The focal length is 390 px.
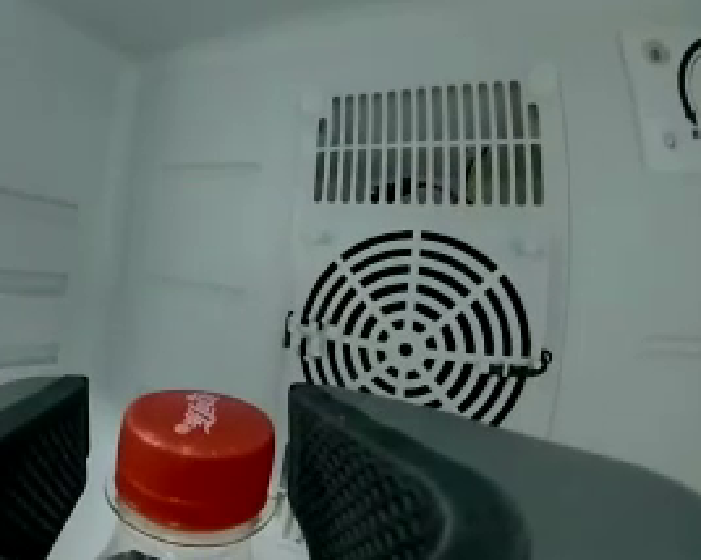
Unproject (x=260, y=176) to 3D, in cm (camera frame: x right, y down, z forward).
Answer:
(-3.9, -4.7, 17.4)

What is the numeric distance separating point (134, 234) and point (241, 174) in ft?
0.25

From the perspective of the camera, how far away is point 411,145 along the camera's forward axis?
156mm

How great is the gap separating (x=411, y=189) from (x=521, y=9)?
84mm

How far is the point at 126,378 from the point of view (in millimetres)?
197

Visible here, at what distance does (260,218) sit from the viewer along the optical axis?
0.17m

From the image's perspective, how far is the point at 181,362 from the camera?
188mm

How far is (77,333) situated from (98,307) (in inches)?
0.79

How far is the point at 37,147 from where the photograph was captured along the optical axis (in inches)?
5.67

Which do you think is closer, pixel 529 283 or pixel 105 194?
pixel 529 283

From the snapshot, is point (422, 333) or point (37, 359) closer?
point (422, 333)

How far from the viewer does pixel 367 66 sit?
158 millimetres

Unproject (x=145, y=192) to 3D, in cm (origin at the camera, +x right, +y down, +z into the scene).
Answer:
(-11.0, -4.6, 19.1)

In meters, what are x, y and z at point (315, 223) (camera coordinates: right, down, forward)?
(-0.014, -0.023, 0.168)

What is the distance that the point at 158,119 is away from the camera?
0.19 meters

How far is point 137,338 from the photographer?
19.5 cm

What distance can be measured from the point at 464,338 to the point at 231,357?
9.9cm

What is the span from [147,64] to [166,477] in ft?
0.71

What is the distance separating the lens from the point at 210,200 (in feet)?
0.59

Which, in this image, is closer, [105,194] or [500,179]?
[500,179]

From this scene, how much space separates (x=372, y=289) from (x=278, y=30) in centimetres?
12.7
